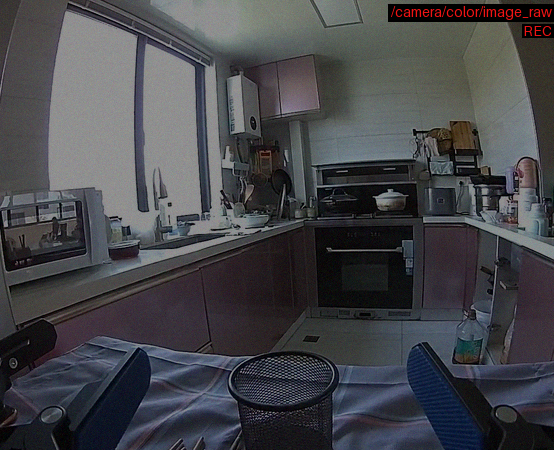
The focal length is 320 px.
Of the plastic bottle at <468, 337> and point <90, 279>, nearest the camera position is point <90, 279>.
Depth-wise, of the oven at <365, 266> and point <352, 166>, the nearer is the oven at <365, 266>.
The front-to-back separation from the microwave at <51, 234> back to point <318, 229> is 1.68 m.
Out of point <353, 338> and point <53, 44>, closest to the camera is point <53, 44>.
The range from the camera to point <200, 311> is 1.14 m.
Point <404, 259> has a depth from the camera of 2.21 m.
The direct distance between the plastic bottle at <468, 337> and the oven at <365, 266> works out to 1.03 m.
